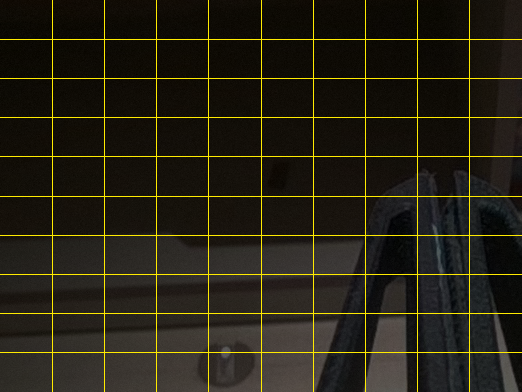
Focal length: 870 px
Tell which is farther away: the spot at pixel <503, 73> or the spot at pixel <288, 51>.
the spot at pixel <288, 51>
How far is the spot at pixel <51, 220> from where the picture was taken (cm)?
~98.1cm
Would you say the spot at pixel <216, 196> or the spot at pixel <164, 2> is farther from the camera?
the spot at pixel <164, 2>
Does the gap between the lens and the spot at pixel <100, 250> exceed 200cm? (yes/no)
no
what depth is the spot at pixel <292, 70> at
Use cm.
~111.9cm
